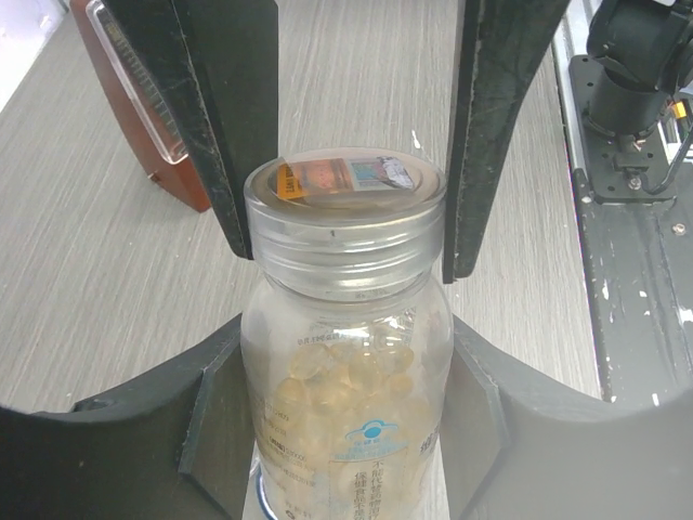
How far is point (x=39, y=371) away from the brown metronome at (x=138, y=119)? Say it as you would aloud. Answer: Two hundred forty-three millimetres
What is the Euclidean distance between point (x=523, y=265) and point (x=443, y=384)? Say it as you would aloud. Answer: Three hundred twenty-eight millimetres
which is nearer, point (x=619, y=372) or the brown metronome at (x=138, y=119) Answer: Point (x=619, y=372)
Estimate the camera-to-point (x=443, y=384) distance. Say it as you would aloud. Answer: One hundred ten millimetres
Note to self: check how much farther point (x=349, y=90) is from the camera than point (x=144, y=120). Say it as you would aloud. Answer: One hundred forty-three millimetres
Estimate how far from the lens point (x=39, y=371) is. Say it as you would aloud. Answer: Four hundred twenty-two millimetres
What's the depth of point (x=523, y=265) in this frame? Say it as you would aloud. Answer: Four hundred eight millimetres
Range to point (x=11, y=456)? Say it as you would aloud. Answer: Forty-two millimetres
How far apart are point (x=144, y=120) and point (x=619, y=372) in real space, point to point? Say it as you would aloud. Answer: Four hundred forty-three millimetres
